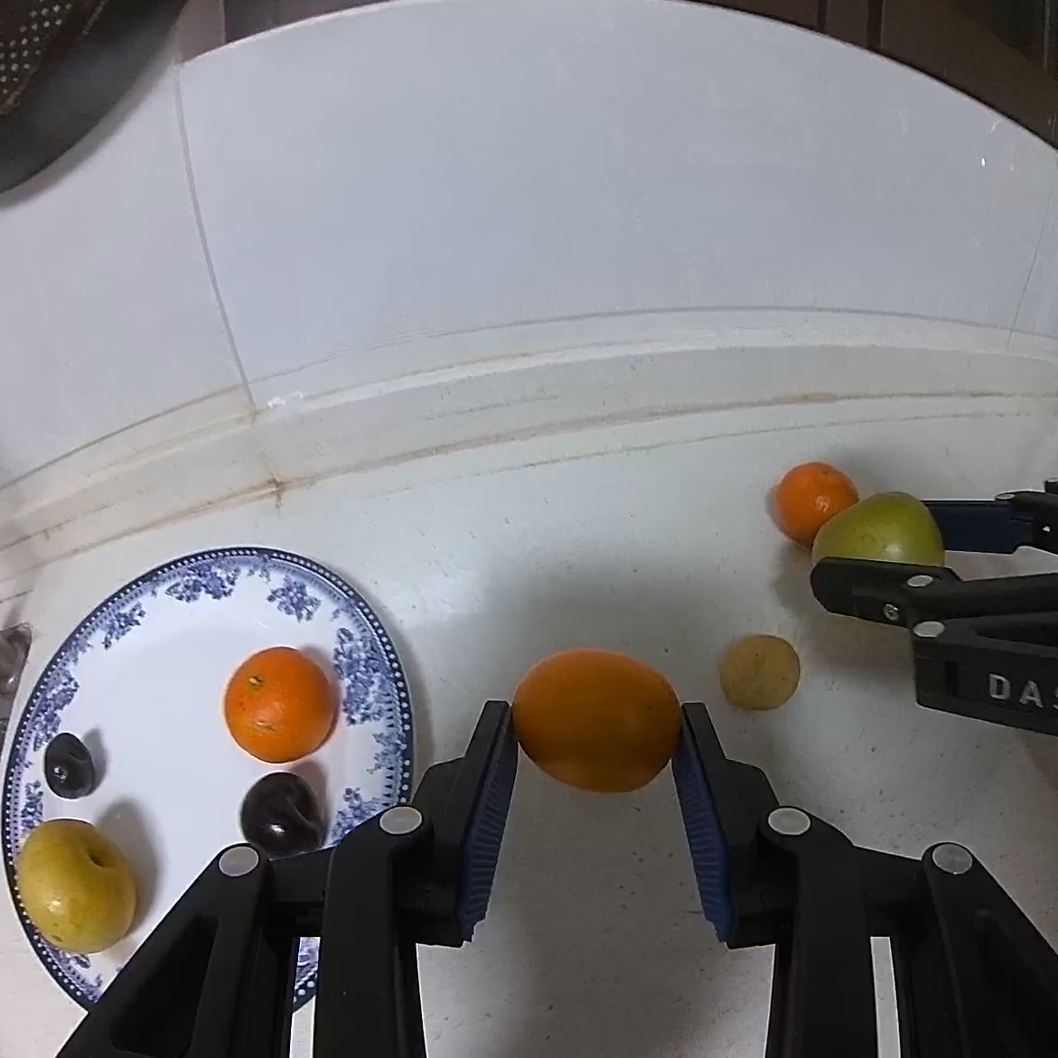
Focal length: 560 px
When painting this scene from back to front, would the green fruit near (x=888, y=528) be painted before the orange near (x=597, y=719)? yes
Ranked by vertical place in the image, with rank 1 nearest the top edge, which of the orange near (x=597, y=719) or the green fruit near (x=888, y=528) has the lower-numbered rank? the green fruit
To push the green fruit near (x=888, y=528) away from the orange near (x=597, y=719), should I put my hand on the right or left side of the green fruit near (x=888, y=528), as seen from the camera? left
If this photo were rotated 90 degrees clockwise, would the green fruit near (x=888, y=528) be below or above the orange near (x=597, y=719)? below
